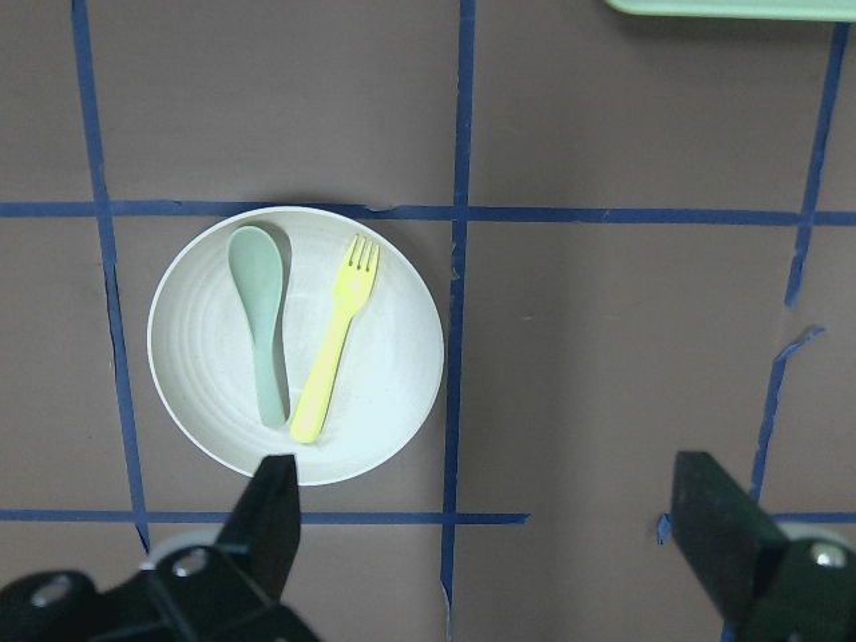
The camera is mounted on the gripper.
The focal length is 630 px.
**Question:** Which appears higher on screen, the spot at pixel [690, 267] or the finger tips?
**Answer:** the spot at pixel [690, 267]

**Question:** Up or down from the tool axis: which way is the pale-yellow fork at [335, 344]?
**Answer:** down

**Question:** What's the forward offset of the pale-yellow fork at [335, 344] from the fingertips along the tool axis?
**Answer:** about 27.7cm

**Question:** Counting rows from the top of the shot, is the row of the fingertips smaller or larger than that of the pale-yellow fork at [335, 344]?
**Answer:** larger

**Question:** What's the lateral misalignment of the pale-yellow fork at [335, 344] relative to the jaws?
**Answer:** left by 9.1cm

